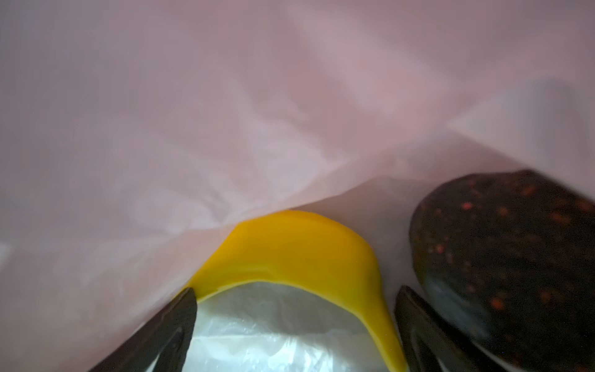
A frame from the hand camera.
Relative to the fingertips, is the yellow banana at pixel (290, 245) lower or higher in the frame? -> Higher
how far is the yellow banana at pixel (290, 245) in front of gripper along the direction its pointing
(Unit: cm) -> Approx. 1.1cm
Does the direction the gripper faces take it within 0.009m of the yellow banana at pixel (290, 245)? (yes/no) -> No
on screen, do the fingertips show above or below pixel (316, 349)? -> Above
